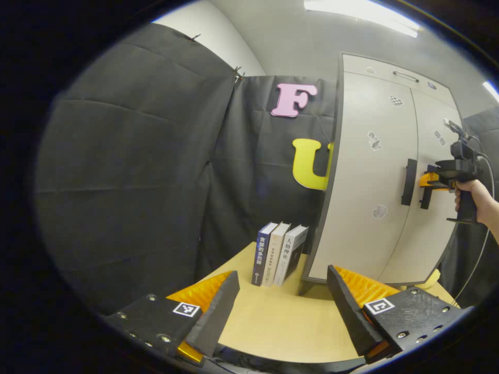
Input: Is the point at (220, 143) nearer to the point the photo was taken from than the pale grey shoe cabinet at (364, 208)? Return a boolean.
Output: false
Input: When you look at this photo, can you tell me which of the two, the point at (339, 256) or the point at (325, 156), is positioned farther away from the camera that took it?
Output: The point at (325, 156) is more distant.
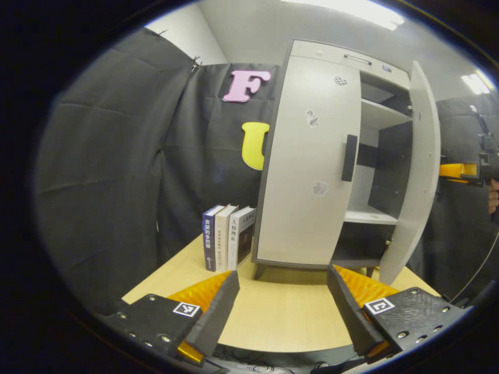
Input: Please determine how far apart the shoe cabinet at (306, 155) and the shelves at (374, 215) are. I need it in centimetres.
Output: Looks like 37cm.
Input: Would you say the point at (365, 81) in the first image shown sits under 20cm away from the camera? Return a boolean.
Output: false
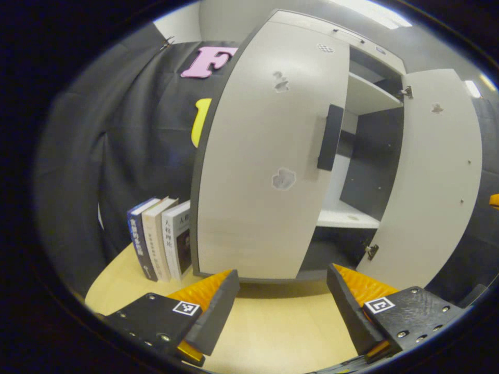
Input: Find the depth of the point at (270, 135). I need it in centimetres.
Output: The camera is 30cm from the point at (270, 135).
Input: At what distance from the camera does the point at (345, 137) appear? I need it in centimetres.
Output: 52cm or so.
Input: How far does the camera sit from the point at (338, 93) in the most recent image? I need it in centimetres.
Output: Approximately 28cm.
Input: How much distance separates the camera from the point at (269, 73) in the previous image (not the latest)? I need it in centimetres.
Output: The depth is 92cm.
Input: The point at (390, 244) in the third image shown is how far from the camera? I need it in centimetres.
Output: Around 32cm.
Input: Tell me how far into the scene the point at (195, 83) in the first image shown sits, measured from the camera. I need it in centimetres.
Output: Estimated at 76cm.
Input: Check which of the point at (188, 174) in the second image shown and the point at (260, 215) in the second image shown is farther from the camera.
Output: The point at (188, 174) in the second image shown is more distant.
